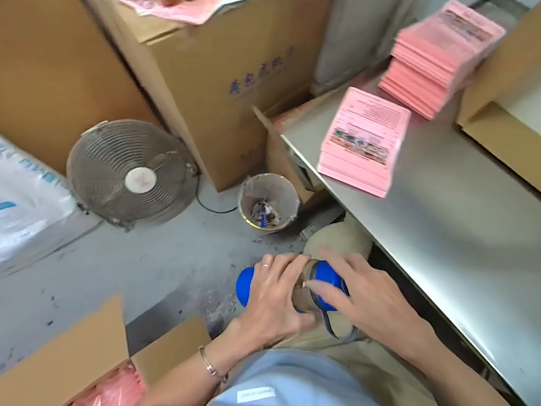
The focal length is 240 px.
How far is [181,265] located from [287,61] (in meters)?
0.913

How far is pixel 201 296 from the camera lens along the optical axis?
3.193 feet

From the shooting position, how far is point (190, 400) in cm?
31.5

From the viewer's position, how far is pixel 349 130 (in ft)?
1.403

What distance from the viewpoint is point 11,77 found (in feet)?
2.376

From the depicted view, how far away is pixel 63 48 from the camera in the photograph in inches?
30.09

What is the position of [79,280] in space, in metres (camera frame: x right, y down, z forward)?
(-0.807, 0.328, 1.002)

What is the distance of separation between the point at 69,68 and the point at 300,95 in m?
0.810

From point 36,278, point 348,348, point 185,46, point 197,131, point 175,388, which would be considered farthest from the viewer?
point 36,278

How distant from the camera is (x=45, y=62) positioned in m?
0.760

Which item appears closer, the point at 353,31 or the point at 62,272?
the point at 353,31

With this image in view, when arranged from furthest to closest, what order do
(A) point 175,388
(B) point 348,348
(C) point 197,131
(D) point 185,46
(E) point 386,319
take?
(C) point 197,131 → (B) point 348,348 → (D) point 185,46 → (A) point 175,388 → (E) point 386,319

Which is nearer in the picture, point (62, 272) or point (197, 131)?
point (197, 131)

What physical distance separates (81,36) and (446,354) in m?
1.189

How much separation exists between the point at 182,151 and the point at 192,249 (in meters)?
0.433

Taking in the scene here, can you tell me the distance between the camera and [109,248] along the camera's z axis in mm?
1040

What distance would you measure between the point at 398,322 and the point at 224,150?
70.1cm

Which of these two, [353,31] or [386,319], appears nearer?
[386,319]

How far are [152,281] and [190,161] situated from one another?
56.3cm

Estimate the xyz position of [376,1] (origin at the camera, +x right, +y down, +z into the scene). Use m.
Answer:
(0.306, -0.581, 0.685)

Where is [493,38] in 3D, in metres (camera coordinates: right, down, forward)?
(0.427, -0.314, 0.453)

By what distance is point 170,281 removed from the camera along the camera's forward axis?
1.058m

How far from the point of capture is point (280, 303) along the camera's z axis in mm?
346
